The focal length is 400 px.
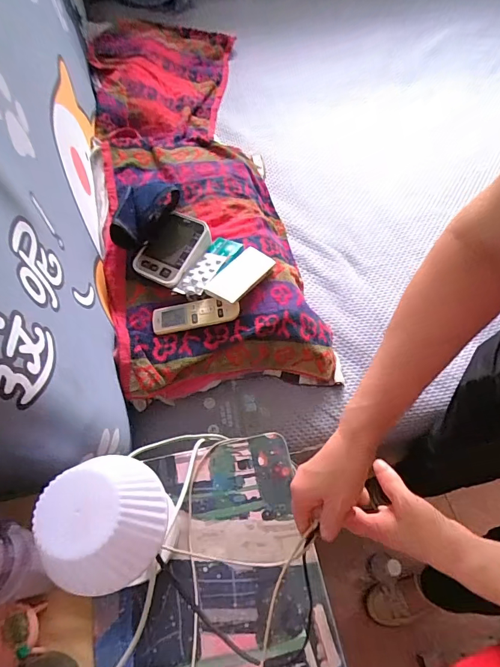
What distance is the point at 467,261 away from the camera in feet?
1.17

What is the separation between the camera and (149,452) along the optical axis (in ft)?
2.02

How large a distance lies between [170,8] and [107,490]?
1.66 m

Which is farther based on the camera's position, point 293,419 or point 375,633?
point 375,633

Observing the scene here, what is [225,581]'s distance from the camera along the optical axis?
21.03 inches

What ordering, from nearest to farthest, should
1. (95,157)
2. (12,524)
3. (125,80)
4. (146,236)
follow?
1. (12,524)
2. (146,236)
3. (95,157)
4. (125,80)

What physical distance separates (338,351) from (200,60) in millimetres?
1145

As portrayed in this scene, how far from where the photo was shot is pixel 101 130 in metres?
1.04

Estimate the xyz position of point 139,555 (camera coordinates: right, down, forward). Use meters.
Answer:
(-0.112, 0.225, 0.403)

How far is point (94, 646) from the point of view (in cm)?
49.3

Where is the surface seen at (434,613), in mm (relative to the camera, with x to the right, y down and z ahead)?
(456, 690, 981)

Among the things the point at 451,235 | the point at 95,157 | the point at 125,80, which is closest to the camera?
the point at 451,235

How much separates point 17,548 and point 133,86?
116.1cm

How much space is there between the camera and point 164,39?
126.9 cm

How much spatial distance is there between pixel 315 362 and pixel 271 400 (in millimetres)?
117

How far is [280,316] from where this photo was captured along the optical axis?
73.4 cm

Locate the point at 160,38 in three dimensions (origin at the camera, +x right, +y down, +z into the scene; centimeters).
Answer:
(-28.1, -92.9, 125.1)

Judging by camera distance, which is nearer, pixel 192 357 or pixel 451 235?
pixel 451 235

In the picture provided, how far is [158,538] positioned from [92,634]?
20.7cm

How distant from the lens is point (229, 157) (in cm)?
97.5

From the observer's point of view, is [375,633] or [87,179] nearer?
[87,179]

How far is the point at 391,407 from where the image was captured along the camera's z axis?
0.38 meters

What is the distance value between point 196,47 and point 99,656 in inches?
63.02
